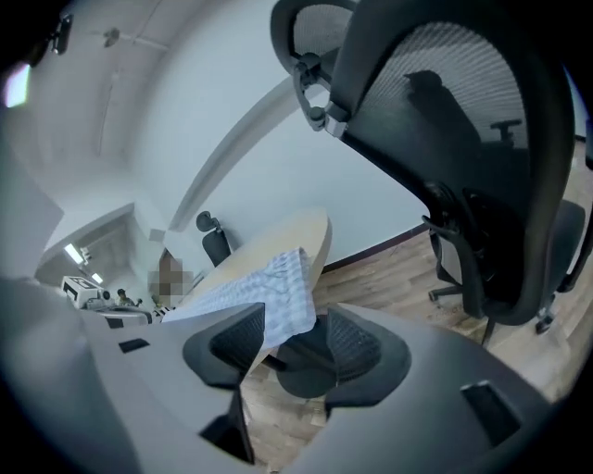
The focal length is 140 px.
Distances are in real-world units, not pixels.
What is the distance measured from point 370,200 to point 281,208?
713 millimetres

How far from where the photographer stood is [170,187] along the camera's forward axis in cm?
121.6

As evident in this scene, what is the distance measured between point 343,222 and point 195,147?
1411 millimetres

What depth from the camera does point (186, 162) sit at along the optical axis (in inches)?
40.69

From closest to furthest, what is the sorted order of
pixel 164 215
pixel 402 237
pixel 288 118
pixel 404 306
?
pixel 404 306
pixel 288 118
pixel 402 237
pixel 164 215

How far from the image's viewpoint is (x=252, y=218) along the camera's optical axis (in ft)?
4.247

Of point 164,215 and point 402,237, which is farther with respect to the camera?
point 164,215

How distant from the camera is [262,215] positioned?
1.249 meters

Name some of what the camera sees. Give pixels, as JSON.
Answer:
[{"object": "pants", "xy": [269, 291]}]

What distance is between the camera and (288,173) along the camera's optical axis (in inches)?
40.25

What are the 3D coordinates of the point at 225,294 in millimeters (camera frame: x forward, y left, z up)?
(289, 157, -137)

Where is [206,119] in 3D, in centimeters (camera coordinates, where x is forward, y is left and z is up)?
(81.9, 70.0, 91.9)

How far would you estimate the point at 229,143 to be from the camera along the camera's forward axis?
971 millimetres

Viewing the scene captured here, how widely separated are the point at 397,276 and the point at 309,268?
968mm

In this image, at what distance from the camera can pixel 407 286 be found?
0.727 m

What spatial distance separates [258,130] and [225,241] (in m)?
1.119

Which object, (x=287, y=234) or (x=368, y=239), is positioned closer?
(x=287, y=234)

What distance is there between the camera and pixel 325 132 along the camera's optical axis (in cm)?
82.6
